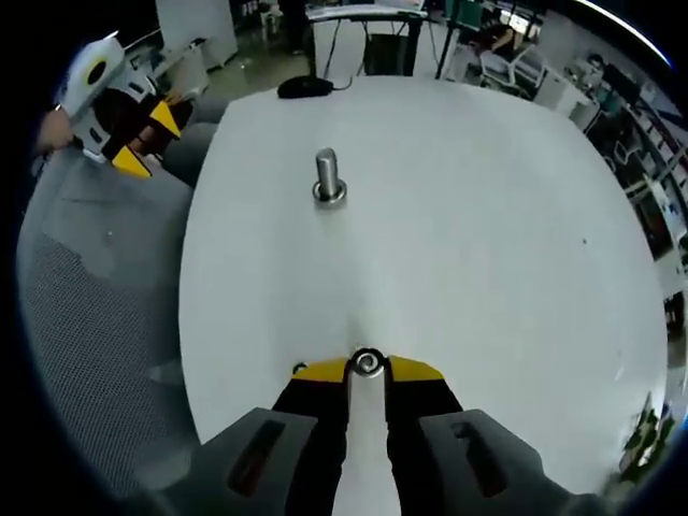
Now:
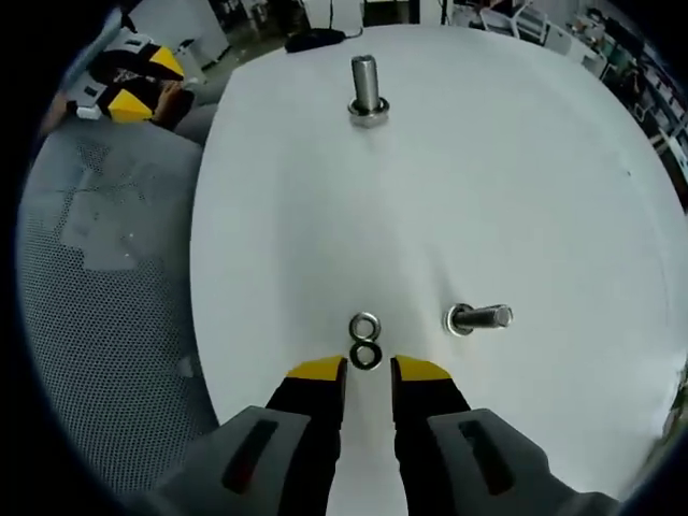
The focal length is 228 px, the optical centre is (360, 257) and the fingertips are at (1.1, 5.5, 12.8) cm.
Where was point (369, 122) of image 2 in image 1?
[329, 205]
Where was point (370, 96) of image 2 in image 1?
[330, 185]
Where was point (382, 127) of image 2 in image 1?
[340, 209]
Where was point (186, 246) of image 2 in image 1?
[176, 274]
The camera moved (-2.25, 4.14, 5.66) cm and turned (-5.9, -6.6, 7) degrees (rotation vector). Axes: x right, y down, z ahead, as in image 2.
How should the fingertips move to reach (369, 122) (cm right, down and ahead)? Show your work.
In image 1: (329, 205)
Lens distortion: too large to triangulate
Depth by eye ≈ 17.4 cm
Right of the camera ≈ 0.8 cm
Down from the camera ≈ -11.8 cm
From the fingertips = (right, down, depth) - fingertips = (0.8, -11.8, 17.4) - (1.1, 5.5, 12.8) = (-0.3, -17.3, 4.6) cm
Between the fingers? no
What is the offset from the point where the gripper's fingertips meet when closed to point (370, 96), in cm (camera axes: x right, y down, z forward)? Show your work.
In image 1: (330, 185)
Lens distortion: too large to triangulate
Depth by eye ≈ 15.3 cm
Right of the camera ≈ 0.8 cm
Down from the camera ≈ -13.2 cm
From the fingertips = (right, down, depth) - fingertips = (0.8, -13.2, 15.3) - (1.1, 5.5, 12.8) = (-0.3, -18.7, 2.5) cm
Between the fingers? no
